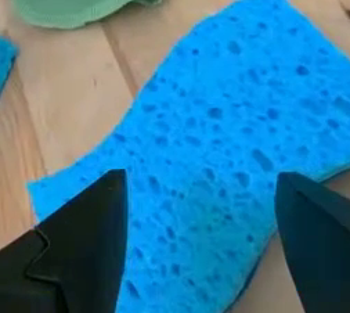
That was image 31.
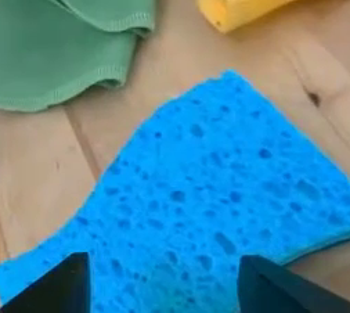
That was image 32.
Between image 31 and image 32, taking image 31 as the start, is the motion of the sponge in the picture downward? yes
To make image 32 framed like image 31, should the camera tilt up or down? down
